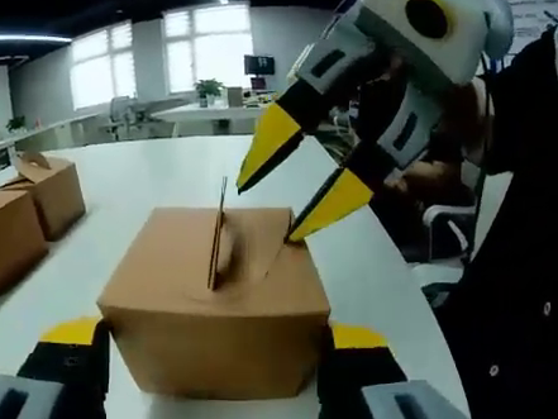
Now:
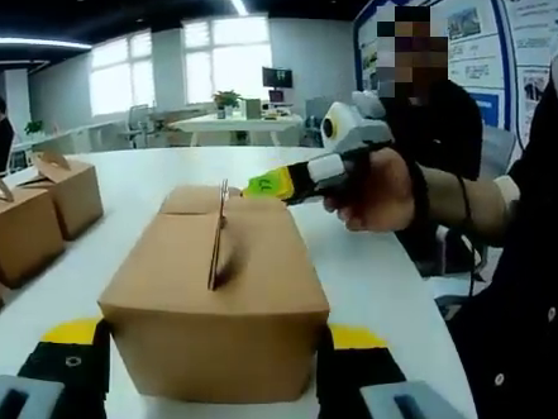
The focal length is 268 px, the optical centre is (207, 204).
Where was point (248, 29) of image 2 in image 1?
[230, 18]
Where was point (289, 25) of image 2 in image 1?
[270, 13]
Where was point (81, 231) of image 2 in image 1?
[64, 230]
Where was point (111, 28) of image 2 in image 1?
[91, 20]
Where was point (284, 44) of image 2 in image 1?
[265, 32]
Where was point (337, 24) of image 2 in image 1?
[319, 12]
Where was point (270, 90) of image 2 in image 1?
[251, 78]
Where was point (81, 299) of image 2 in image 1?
[69, 301]
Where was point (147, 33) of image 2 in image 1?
[127, 24]
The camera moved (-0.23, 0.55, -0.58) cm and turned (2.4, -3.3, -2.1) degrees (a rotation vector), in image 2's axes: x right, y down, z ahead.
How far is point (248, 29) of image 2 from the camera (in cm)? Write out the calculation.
In image 1: (230, 18)
Lens distortion: too large to triangulate
Depth by eye: about 408.2 cm
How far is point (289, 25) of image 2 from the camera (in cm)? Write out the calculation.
In image 1: (270, 13)
Lens distortion: too large to triangulate
Depth by eye: about 386.2 cm
